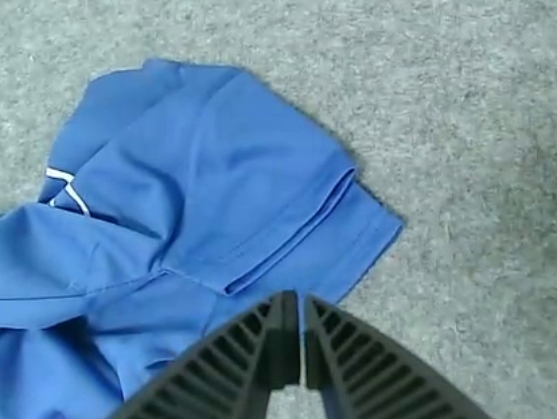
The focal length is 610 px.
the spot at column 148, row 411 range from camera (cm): 9.6
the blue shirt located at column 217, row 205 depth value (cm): 35.6
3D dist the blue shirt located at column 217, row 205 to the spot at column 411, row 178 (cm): 11.2
